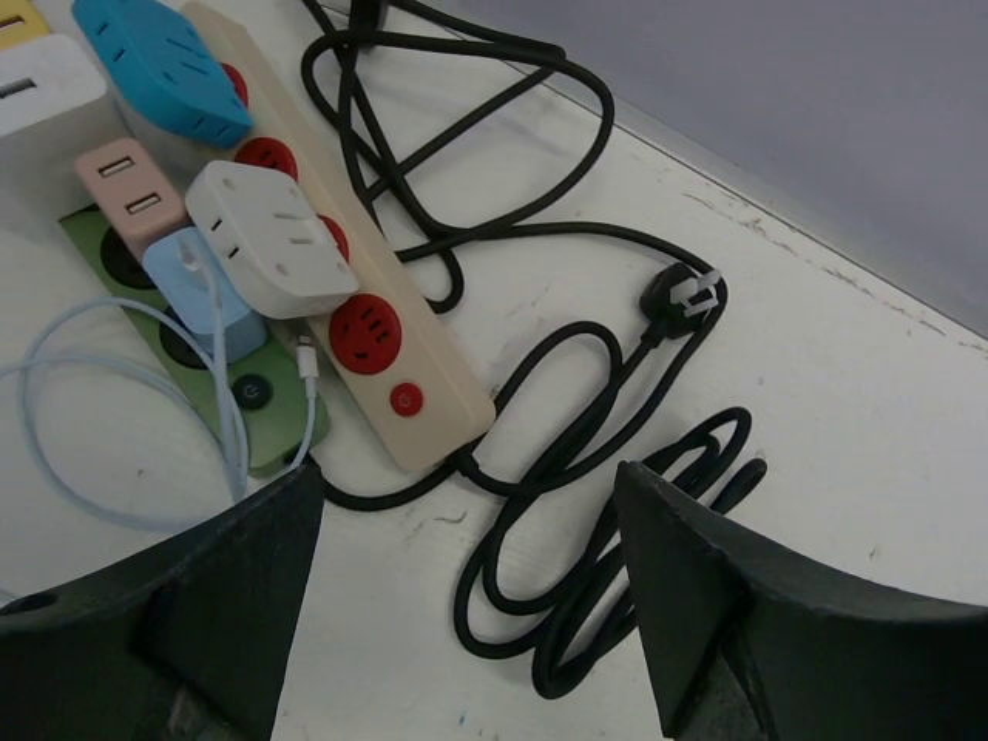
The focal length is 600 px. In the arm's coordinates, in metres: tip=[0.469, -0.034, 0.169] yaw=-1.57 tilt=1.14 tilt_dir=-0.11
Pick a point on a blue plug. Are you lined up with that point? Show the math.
Blue plug: pixel (156, 57)
Going straight down, the gripper lands at: (408, 514)
Offset right in the image: about -0.113 m
Offset up in the image: about 0.164 m
Image right, in the arm's axes = (cos(yaw), sin(yaw)) = (cos(-1.57), sin(-1.57)) = (0.001, -1.000)
Image up, in the arm's axes = (-sin(yaw), cos(yaw)) = (1.000, 0.001)
Move = offset right * image right + offset up * image up = -0.113 * (0.001, -1.000) + 0.164 * (1.000, 0.001) = (0.164, 0.113) m
Goal = tip + move = (0.469, -0.034) + (0.164, 0.113) = (0.633, 0.079) m
Length of the move = sqrt(0.164^2 + 0.113^2) = 0.199 m
Lined up (within 0.02 m)? 0.199 >= 0.02, so no
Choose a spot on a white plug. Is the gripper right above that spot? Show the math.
White plug: pixel (280, 255)
Going straight down, the gripper lands at: (408, 514)
Offset right in the image: about -0.060 m
Offset up in the image: about 0.090 m
Image right, in the arm's axes = (cos(yaw), sin(yaw)) = (cos(-1.57), sin(-1.57)) = (0.001, -1.000)
Image up, in the arm's axes = (-sin(yaw), cos(yaw)) = (1.000, 0.001)
Move = offset right * image right + offset up * image up = -0.060 * (0.001, -1.000) + 0.090 * (1.000, 0.001) = (0.090, 0.060) m
Goal = tip + move = (0.469, -0.034) + (0.090, 0.060) = (0.559, 0.026) m
Length of the move = sqrt(0.090^2 + 0.060^2) = 0.108 m
Lined up (within 0.02 m)? 0.108 >= 0.02, so no
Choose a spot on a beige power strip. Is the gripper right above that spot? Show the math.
Beige power strip: pixel (409, 378)
Going straight down, the gripper lands at: (408, 514)
Offset right in the image: about -0.006 m
Offset up in the image: about 0.057 m
Image right, in the arm's axes = (cos(yaw), sin(yaw)) = (cos(-1.57), sin(-1.57)) = (0.001, -1.000)
Image up, in the arm's axes = (-sin(yaw), cos(yaw)) = (1.000, 0.001)
Move = offset right * image right + offset up * image up = -0.006 * (0.001, -1.000) + 0.057 * (1.000, 0.001) = (0.057, 0.006) m
Goal = tip + move = (0.469, -0.034) + (0.057, 0.006) = (0.526, -0.028) m
Length of the move = sqrt(0.057^2 + 0.006^2) = 0.057 m
Lined up (within 0.02 m)? 0.057 >= 0.02, so no
